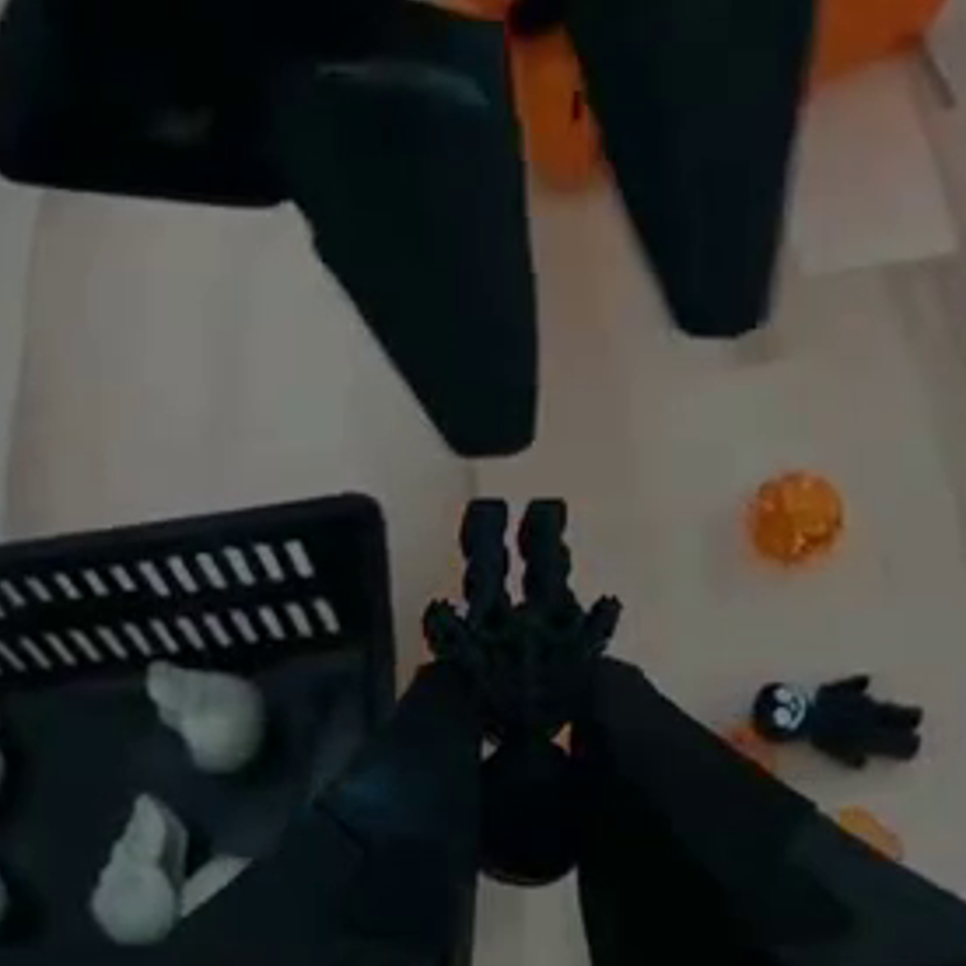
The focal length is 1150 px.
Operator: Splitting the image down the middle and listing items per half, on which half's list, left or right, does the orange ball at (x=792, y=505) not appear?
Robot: Left
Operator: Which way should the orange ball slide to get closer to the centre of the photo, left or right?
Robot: Left
